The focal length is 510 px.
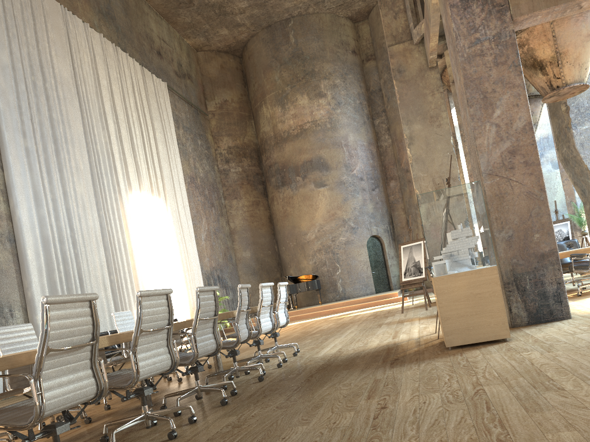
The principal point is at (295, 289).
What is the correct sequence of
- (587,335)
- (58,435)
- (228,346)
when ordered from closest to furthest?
(58,435) < (587,335) < (228,346)

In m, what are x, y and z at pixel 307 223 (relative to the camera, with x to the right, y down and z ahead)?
(0.49, -2.61, 19.92)

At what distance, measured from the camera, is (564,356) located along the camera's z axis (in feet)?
12.0

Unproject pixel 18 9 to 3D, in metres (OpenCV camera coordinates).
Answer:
(-5.76, -5.84, 10.56)

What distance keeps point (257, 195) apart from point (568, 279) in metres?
13.1

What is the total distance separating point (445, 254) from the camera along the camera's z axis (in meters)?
29.0

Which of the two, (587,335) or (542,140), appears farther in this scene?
(542,140)

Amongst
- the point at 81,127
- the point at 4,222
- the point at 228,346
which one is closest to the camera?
the point at 228,346

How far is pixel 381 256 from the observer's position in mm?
20210

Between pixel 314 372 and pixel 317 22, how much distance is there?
18510 millimetres

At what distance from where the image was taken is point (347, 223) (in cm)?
1959

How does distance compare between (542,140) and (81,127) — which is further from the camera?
(542,140)

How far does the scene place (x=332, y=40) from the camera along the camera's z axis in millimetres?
19922

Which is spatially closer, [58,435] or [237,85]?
[58,435]

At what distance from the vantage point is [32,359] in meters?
2.65

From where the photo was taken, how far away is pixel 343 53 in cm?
2010

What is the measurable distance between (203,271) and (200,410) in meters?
13.5

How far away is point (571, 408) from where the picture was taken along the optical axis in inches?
97.0

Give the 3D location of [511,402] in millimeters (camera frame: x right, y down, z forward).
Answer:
(1181, 615, 2764)

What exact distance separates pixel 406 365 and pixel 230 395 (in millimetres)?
1633

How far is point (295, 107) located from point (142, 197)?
27.8 feet

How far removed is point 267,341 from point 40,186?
5500mm

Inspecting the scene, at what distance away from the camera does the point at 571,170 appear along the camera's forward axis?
39.5 feet
